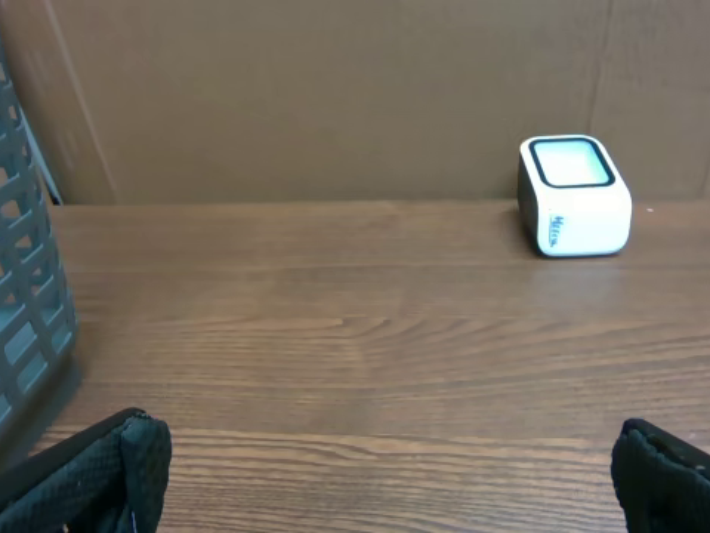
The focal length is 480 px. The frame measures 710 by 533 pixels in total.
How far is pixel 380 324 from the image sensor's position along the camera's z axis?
1.300 feet

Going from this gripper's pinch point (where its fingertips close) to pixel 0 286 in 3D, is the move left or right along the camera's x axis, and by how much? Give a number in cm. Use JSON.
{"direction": "left", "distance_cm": 19.9}

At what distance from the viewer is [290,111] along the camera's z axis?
0.609 m

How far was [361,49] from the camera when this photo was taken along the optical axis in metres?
0.554

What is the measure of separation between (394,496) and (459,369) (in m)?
0.110

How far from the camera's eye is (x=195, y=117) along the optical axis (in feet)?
2.095

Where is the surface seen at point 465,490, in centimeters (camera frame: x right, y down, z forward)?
(6.1, 12.4, 26.1)

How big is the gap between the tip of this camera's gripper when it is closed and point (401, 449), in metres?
0.210

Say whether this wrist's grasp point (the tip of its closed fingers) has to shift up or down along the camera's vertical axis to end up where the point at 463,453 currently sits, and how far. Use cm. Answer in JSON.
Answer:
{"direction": "down", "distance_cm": 7.7}

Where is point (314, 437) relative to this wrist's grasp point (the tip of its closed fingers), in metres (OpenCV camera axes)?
(-0.030, 0.073, 0.208)

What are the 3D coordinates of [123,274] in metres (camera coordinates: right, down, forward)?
(-0.237, 0.008, 0.508)

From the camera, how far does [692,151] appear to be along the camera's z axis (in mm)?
539

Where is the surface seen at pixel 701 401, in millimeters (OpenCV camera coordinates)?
(225, 88, 295)

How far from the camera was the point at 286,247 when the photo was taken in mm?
530

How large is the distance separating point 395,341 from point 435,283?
89 mm

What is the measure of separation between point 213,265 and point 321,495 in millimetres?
302

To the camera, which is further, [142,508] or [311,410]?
[311,410]

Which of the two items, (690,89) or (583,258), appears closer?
(583,258)

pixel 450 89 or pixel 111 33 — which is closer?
pixel 450 89

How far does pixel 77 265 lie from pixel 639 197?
66.0 cm

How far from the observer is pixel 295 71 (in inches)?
22.93

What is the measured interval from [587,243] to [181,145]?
1.724ft

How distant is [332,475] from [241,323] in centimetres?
17.6

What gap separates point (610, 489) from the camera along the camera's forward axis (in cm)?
25.1

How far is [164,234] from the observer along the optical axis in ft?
1.925

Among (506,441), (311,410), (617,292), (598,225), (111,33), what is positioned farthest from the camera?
(111,33)

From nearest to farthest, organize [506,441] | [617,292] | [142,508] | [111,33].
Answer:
[142,508] → [506,441] → [617,292] → [111,33]
